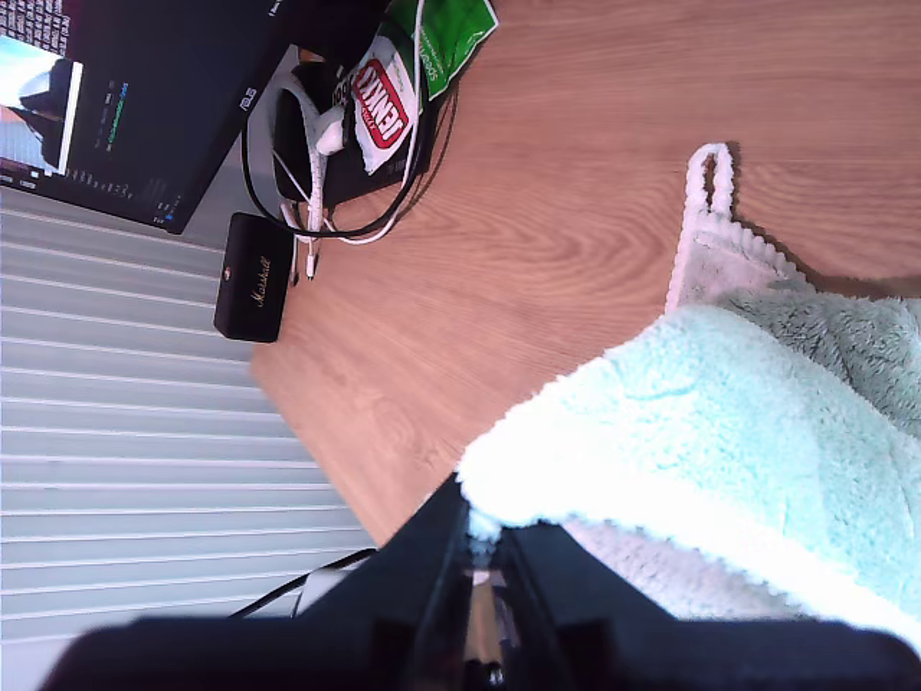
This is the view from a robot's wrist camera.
Is the black Marshall box @ (x=256, y=278) slimmer than 10cm? (yes/no)
=> yes
If the black Marshall box @ (x=256, y=278) were slid to the red-and-white packet, which way would it move in the image, down or up?
=> up
